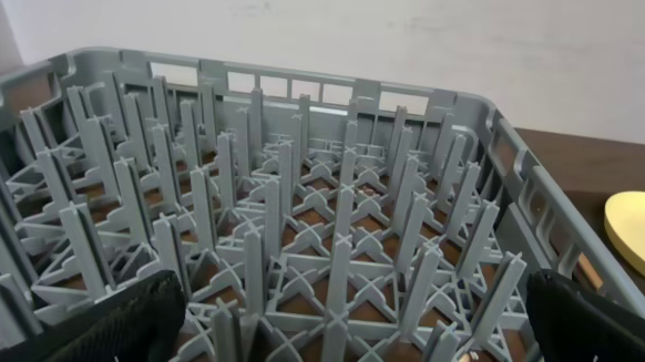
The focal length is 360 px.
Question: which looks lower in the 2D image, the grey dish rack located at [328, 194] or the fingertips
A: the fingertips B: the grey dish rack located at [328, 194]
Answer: A

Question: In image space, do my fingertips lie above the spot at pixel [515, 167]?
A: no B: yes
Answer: A

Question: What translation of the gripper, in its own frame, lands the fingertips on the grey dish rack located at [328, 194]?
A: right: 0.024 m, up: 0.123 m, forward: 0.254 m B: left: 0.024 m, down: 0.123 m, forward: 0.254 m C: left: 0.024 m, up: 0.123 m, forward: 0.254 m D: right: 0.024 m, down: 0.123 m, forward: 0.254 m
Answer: B

